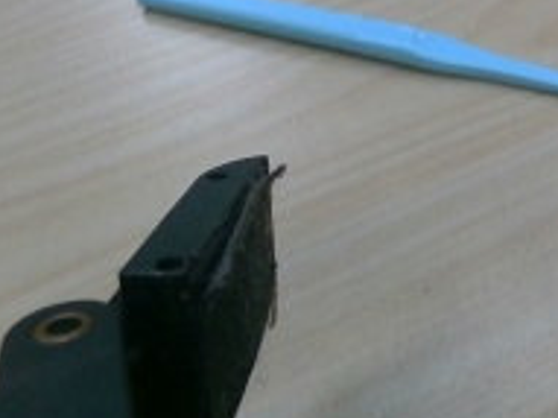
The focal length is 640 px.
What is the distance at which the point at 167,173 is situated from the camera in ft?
0.58

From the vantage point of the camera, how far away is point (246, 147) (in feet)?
0.58

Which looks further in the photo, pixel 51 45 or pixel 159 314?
pixel 51 45

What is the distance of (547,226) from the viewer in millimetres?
145

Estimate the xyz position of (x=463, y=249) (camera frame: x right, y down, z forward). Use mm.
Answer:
(43, 10, 145)

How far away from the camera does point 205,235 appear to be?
0.08 m

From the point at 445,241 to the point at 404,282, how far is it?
1.5 centimetres

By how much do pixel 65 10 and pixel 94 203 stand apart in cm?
9.4

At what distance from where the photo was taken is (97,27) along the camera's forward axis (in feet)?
0.74

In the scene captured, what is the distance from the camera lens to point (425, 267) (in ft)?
0.47

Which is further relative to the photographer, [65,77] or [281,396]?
[65,77]

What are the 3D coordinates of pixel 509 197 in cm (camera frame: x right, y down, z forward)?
(5.8, -0.3, 15.2)

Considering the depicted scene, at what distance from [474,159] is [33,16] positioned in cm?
16.4

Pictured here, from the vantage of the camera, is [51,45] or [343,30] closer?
[343,30]

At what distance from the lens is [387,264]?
0.15 metres

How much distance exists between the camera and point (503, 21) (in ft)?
0.64

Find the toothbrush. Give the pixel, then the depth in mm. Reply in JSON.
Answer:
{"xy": [422, 48], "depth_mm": 183}

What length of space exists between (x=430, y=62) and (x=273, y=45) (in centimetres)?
5.3
